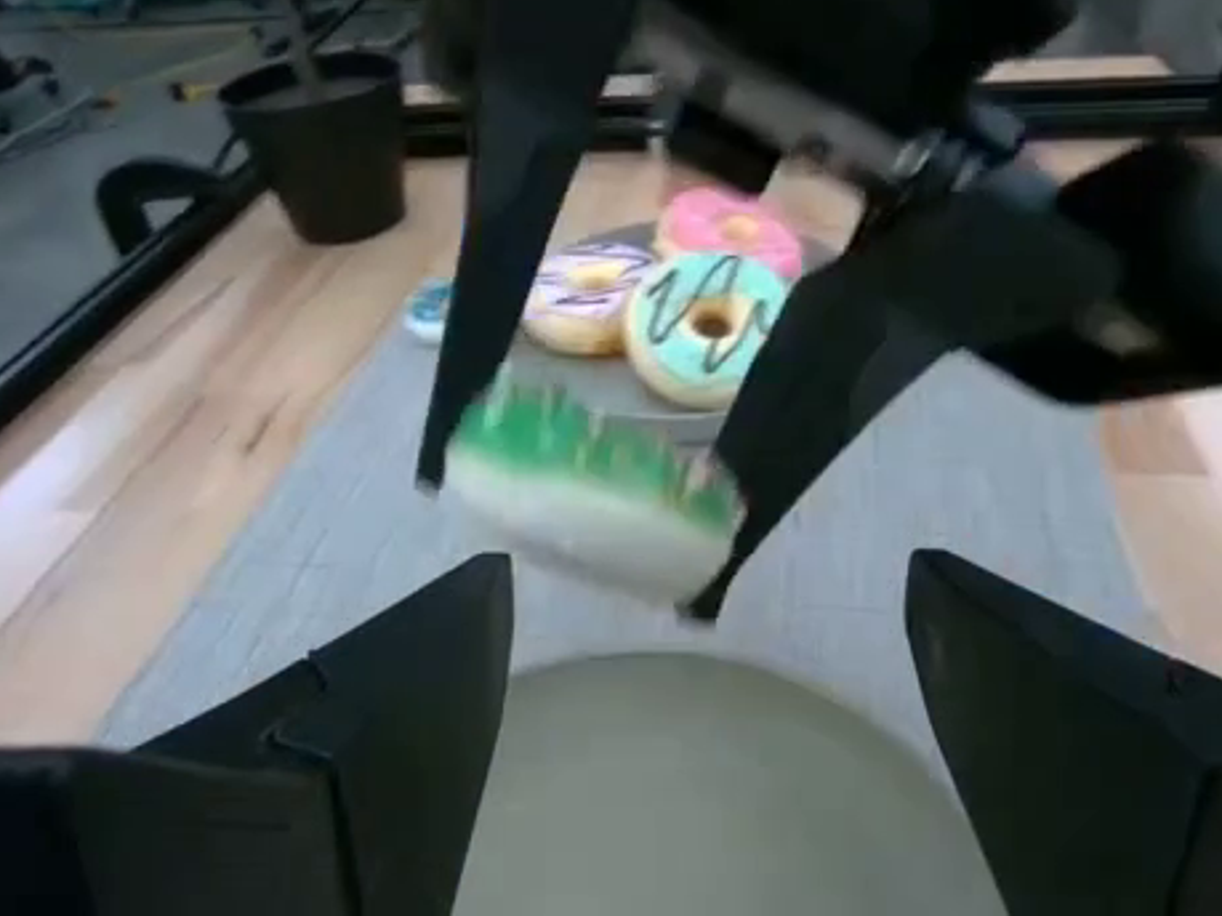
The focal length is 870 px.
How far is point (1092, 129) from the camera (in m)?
0.620
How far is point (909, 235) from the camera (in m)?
0.130
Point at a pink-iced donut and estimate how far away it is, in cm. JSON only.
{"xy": [717, 222], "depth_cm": 45.5}
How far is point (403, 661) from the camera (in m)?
0.075
